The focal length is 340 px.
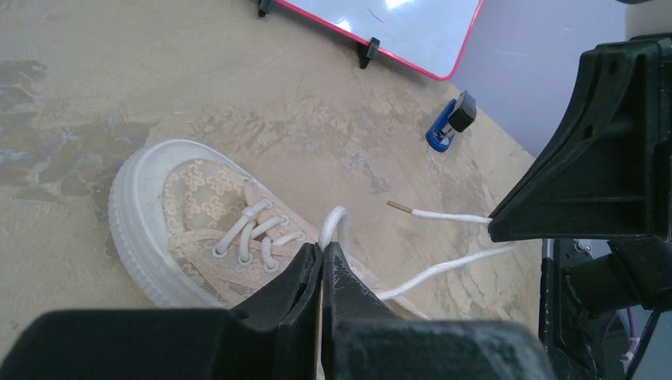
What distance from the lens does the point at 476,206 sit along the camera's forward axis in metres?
0.452

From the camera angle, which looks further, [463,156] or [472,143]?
[472,143]

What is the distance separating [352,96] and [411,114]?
0.102 meters

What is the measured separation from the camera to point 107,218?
22.3cm

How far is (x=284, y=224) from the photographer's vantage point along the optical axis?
8.89 inches

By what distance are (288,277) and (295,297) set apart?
15 millimetres

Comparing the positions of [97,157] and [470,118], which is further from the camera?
[470,118]

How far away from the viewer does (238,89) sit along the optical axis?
345mm

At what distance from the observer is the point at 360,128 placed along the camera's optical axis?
414 millimetres

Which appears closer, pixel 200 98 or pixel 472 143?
pixel 200 98

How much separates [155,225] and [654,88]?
0.262 meters

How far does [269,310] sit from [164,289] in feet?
0.489

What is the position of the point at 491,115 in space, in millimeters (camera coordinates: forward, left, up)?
(641, -285, 146)

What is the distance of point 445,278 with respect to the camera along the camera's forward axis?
35.3 cm

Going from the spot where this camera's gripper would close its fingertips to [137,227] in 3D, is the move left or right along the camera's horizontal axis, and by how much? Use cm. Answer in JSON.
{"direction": "left", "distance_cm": 10.7}

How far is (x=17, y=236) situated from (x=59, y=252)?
0.075 feet

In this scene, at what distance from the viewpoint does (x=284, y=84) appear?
1.266 ft

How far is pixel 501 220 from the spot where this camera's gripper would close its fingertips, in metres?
0.125

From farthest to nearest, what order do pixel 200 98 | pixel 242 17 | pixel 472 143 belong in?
pixel 472 143, pixel 242 17, pixel 200 98

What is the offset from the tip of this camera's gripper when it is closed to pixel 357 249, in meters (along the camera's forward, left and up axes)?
(0.167, -0.023, -0.027)

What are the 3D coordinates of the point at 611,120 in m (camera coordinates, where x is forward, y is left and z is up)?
(0.171, -0.137, 0.037)

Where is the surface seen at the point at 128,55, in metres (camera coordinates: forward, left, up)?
(0.300, 0.189, 0.122)

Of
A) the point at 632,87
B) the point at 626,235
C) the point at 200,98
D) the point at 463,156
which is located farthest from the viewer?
the point at 463,156

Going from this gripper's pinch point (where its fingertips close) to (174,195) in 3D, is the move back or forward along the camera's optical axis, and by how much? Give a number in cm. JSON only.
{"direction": "forward", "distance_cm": 5.6}

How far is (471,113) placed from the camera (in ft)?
1.490

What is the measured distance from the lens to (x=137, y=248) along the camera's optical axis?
0.192 metres

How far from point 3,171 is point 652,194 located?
14.55 inches
